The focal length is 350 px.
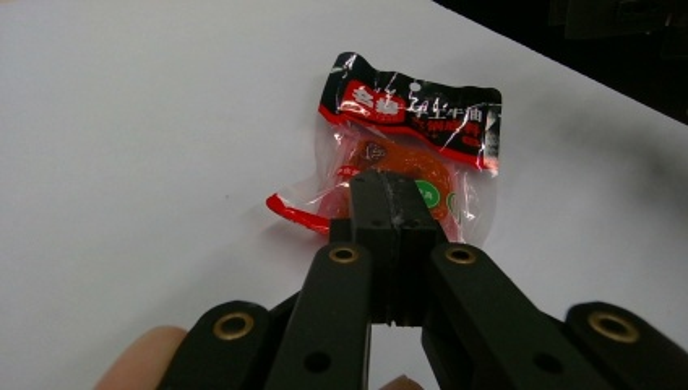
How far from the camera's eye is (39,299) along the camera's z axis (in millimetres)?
136

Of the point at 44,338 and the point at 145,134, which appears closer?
the point at 44,338

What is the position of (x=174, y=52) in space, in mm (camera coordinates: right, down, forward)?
(-125, -104, 257)

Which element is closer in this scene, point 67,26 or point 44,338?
point 44,338

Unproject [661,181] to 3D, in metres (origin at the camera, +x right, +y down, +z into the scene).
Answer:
(0.226, -0.010, 0.249)

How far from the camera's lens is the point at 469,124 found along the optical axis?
0.746 feet

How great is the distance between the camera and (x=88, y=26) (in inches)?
10.28

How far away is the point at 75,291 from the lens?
0.461ft

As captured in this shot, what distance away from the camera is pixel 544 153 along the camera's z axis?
0.817 feet

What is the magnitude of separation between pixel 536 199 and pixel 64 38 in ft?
1.112

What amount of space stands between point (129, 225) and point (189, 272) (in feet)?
0.128

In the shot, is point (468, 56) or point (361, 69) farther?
point (468, 56)

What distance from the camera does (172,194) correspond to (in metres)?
0.177

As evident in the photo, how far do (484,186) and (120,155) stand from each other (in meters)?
0.206

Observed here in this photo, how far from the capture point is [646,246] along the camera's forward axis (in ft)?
0.680

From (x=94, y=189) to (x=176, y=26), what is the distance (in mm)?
171

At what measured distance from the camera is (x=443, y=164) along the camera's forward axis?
7.73 inches

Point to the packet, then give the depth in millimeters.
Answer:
(422, 122), 232 millimeters
